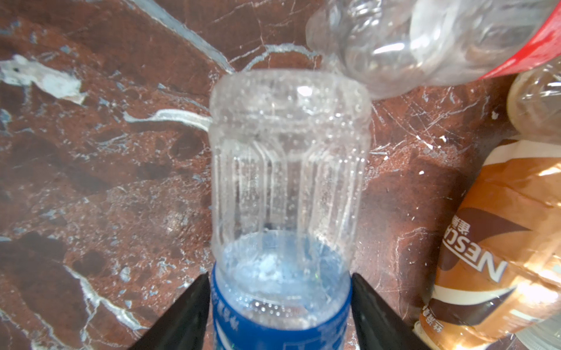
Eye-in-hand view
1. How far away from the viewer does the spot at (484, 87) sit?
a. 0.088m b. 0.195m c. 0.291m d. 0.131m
d. 0.131m
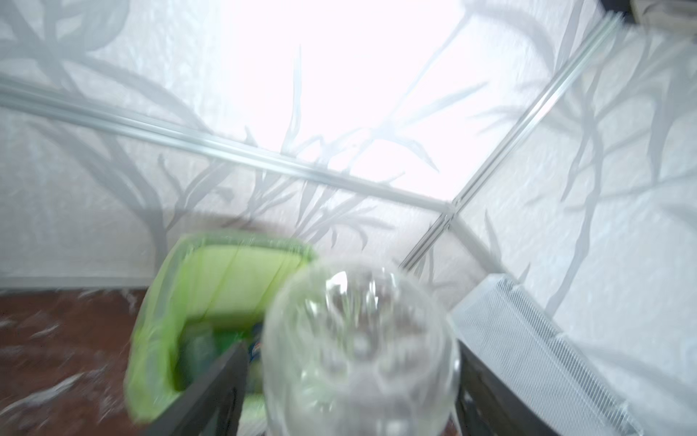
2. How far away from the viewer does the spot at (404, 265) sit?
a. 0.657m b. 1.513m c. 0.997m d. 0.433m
c. 0.997m
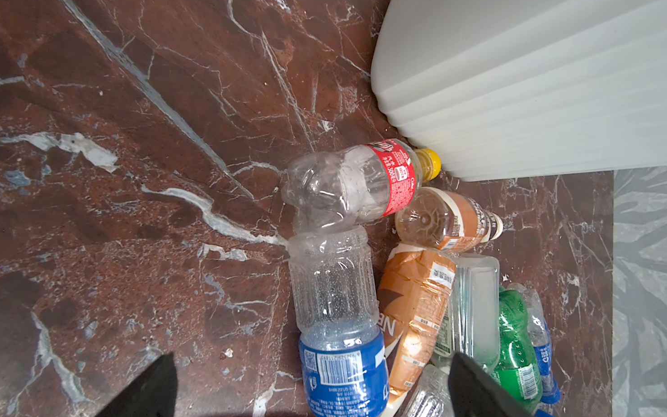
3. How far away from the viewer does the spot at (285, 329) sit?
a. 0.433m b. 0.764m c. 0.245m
c. 0.245m
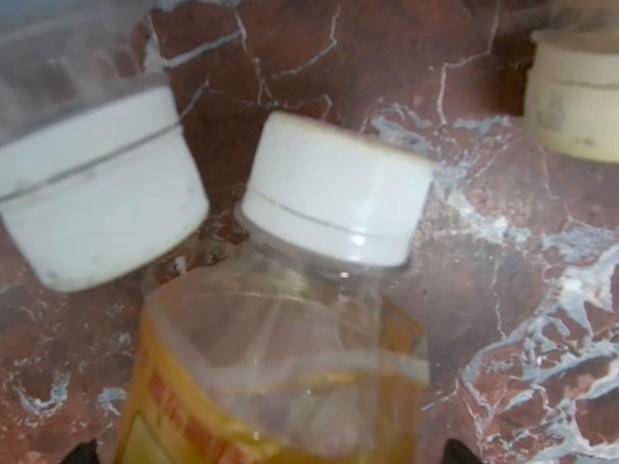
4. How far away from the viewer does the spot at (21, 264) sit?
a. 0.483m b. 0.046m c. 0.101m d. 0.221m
c. 0.101m
